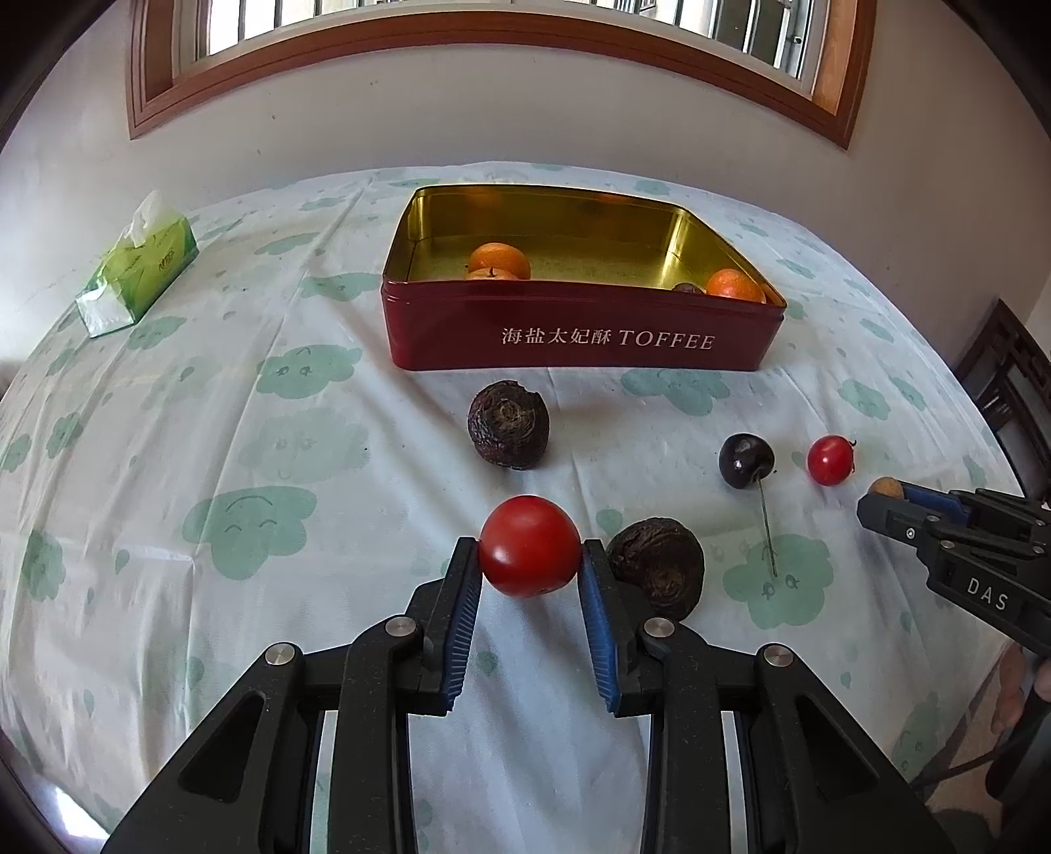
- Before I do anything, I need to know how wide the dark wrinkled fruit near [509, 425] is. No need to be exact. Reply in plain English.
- I'd say 33 mm.
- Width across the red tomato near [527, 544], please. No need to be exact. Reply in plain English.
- roughly 29 mm
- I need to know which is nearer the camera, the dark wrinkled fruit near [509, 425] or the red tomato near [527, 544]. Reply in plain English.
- the red tomato
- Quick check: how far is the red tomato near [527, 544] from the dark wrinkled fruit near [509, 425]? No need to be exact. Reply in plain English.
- Around 64 mm, point to point.
